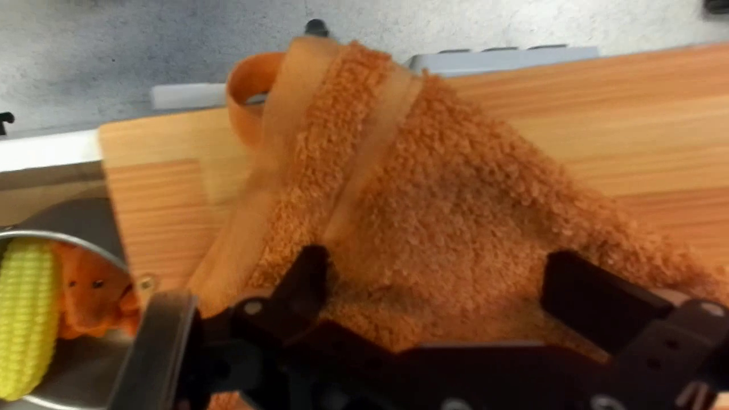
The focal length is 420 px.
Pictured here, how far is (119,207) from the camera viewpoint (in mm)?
155

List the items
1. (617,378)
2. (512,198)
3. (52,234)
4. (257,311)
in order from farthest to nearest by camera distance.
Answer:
1. (52,234)
2. (512,198)
3. (257,311)
4. (617,378)

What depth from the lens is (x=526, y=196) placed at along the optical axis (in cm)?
12.8

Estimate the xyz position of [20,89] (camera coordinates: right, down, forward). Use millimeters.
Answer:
(-592, -201, 722)

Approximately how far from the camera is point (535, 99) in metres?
0.139

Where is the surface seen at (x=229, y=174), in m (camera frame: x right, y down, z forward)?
(-0.048, -0.011, 0.149)

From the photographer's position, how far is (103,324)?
9.46 inches

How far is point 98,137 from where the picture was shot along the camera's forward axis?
0.150 m

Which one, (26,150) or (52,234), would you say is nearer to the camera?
(26,150)

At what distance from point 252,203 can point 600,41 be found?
2.284 feet

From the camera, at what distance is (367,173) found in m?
0.134

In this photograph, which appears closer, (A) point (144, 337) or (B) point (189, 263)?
(A) point (144, 337)

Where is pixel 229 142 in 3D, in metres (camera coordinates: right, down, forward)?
(-0.047, -0.022, 0.146)

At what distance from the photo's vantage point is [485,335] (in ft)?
0.450

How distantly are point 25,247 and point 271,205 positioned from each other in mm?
191

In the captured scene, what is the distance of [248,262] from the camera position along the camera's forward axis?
13.9cm

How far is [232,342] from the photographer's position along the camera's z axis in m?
0.098

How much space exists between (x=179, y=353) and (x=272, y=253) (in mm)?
53

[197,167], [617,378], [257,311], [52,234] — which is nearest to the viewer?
[617,378]

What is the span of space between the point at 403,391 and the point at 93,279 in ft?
0.747

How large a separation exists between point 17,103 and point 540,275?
91.0 centimetres

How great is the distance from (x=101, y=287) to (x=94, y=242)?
0.048m

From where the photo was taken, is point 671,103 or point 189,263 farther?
point 189,263
